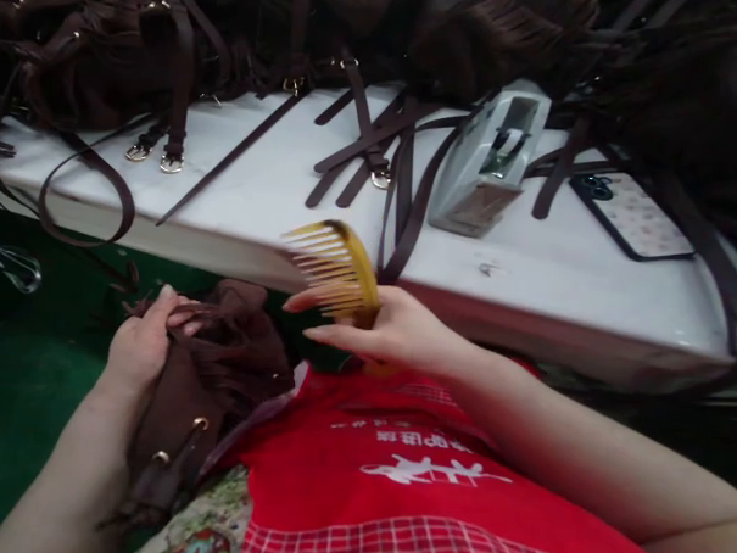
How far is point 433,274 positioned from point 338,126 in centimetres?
31.0

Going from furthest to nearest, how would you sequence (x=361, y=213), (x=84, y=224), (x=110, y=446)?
(x=84, y=224), (x=361, y=213), (x=110, y=446)

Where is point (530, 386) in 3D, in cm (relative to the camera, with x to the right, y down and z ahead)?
(10.8, 10.1, 32.7)

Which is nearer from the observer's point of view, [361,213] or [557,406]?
[557,406]

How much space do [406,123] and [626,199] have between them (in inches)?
11.81

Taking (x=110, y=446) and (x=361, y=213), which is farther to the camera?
(x=361, y=213)

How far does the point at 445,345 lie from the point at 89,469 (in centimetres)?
29.6

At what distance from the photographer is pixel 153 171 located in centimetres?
43.1

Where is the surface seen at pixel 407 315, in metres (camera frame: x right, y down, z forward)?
(0.026, 0.037, 0.308)

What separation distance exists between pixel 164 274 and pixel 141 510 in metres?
0.99

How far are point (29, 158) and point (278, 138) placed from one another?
34.0cm

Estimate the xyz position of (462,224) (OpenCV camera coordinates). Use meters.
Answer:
(0.103, -0.082, 0.479)

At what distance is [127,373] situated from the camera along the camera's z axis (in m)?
0.28

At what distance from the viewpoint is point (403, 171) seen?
518 mm

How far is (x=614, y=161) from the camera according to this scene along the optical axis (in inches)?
24.45

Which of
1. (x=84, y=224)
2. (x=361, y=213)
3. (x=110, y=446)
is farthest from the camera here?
(x=84, y=224)

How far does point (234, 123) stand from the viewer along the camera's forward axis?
0.49 metres

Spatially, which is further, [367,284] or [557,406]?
[557,406]

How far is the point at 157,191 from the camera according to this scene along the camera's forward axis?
42.5 centimetres

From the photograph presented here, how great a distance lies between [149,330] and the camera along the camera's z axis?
290mm

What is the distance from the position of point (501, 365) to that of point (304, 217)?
0.28 metres

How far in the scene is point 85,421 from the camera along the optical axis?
27.3cm

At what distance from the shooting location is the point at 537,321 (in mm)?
514
